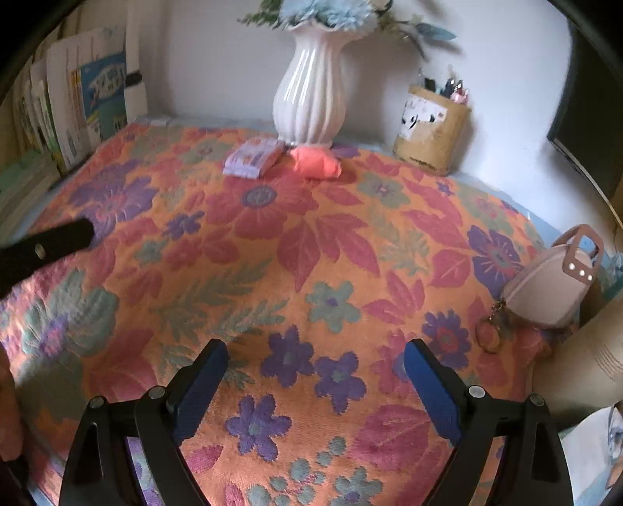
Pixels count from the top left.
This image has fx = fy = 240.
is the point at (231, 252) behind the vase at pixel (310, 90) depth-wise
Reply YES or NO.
NO
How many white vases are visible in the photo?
One white vase.
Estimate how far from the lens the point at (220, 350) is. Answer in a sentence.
From the viewpoint of this photo, the point at (220, 350) is 0.102 m away.
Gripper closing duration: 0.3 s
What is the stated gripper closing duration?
The stated gripper closing duration is 0.3 s.
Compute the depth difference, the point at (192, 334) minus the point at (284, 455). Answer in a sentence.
In this image, the point at (192, 334) is behind the point at (284, 455) by roughly 0.031 m.
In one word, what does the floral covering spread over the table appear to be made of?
Fabric
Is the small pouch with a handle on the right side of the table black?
No, it is pale pink.
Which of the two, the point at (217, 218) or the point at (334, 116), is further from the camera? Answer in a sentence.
Between the point at (334, 116) and the point at (217, 218), the one that lies farther from the camera is the point at (334, 116).
